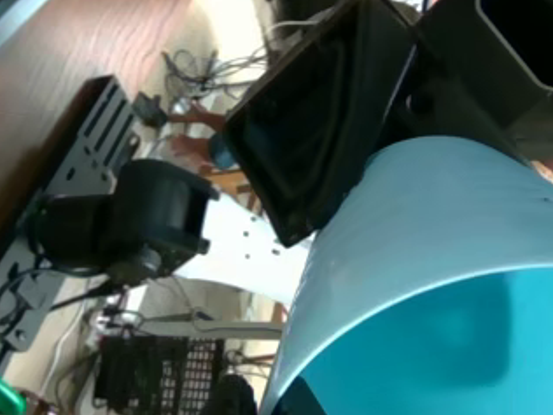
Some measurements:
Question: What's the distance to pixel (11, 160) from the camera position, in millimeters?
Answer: Approximately 481 mm.

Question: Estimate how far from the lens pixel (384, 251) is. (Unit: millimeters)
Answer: Roughly 81 mm.

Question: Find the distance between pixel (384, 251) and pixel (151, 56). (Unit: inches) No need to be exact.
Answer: About 27 in apart.

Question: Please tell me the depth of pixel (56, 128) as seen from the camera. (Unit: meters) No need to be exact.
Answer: Looks like 0.54 m.

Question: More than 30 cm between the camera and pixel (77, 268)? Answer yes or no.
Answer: Yes

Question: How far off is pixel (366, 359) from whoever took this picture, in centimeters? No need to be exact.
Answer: Around 14 cm.

